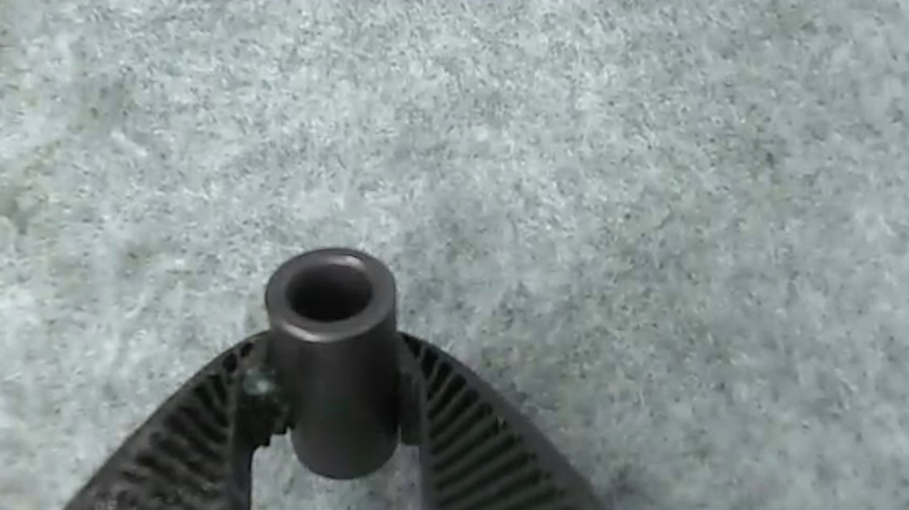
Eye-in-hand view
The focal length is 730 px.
Question: How wide does the black sleeve measure? In centimetres, please. Digits only.
Answer: 1.9

Question: What depth would a depth sensor at the camera report for the black sleeve? In centimetres, please. Digits only.
Answer: 10.4

